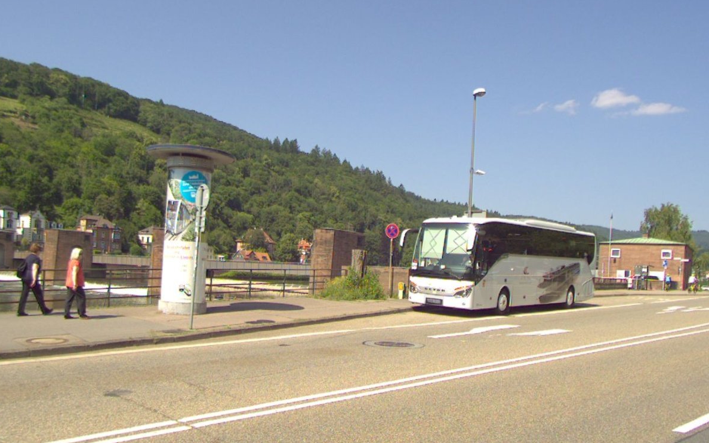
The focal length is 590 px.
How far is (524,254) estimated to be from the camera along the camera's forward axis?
24.1 metres

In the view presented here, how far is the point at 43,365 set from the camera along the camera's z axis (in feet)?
27.8

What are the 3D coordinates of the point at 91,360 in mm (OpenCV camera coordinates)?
(-4227, 2134, 8952)

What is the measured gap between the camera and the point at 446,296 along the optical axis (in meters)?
20.6

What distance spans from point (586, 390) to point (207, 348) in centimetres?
655

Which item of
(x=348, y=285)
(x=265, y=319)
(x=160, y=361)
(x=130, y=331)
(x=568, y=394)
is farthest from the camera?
(x=348, y=285)

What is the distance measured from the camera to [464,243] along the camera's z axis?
20.1 metres

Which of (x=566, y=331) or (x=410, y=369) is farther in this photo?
(x=566, y=331)

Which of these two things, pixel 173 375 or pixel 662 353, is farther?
pixel 662 353

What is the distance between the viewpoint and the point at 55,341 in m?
9.90

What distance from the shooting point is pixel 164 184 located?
1553cm

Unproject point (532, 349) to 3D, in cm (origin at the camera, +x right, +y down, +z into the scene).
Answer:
(348, 243, 1185)

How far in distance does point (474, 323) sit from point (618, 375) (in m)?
7.64

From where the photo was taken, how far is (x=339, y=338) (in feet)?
41.5

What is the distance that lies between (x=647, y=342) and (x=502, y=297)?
30.3 feet

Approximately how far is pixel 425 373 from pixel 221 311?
333 inches

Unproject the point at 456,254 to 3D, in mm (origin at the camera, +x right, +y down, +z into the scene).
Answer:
(3888, 1263, 23257)

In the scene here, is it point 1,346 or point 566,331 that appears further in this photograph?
point 566,331

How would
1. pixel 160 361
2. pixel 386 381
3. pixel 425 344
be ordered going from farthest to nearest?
pixel 425 344, pixel 160 361, pixel 386 381

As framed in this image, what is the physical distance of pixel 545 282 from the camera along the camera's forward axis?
25745 mm

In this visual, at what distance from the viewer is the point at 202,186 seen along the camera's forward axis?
13.0 m

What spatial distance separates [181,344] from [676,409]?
817 cm

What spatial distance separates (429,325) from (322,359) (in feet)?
22.6
